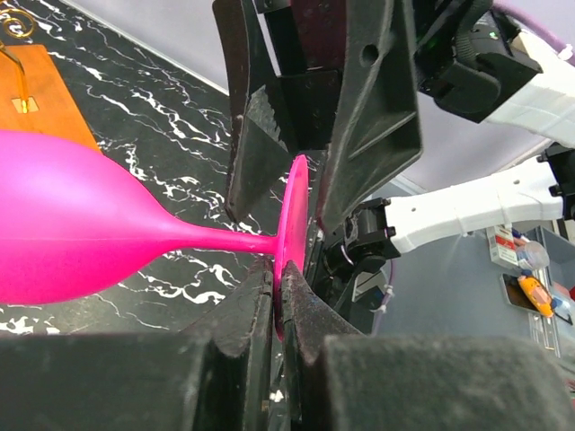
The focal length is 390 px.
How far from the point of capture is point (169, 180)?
0.577 metres

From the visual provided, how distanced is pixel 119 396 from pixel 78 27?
76.8 cm

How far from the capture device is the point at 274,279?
12.5 centimetres

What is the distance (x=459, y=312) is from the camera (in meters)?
0.719

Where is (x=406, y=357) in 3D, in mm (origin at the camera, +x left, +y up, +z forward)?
(-10, -12, 32)

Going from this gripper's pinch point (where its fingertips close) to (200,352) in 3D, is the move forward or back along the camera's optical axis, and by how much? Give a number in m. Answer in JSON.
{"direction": "back", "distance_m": 0.114}

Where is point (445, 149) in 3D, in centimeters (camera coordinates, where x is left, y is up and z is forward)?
(-31.2, 13.1, 77.1)

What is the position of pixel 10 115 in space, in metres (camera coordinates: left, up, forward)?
(0.358, 0.129, 0.492)

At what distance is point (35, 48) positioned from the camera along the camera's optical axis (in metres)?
0.558

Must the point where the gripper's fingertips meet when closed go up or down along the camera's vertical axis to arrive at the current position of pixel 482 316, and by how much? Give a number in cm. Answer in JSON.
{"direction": "down", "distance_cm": 17.6}

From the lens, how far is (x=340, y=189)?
6.99 inches

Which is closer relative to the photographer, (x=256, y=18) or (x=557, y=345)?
(x=256, y=18)

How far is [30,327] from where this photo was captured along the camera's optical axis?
40.9 cm

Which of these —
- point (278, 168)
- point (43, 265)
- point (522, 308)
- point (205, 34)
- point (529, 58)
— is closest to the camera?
point (43, 265)

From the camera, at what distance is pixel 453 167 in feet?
2.616

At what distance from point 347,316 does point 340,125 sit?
1.531 ft

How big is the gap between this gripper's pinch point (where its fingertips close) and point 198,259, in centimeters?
40.7

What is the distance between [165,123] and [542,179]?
530mm

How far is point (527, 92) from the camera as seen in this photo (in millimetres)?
301

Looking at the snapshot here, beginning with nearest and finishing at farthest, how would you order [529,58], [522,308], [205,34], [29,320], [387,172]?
[387,172], [529,58], [29,320], [205,34], [522,308]

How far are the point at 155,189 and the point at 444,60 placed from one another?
421 millimetres

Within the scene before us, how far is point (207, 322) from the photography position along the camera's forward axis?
8.5cm

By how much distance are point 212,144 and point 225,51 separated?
443mm

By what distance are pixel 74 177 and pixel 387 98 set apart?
149 mm

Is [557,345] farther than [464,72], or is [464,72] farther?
[557,345]

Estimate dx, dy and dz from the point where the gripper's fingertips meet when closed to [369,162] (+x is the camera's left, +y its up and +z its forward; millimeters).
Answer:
(-46, 46, 49)

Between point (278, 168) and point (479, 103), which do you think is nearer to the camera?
point (278, 168)
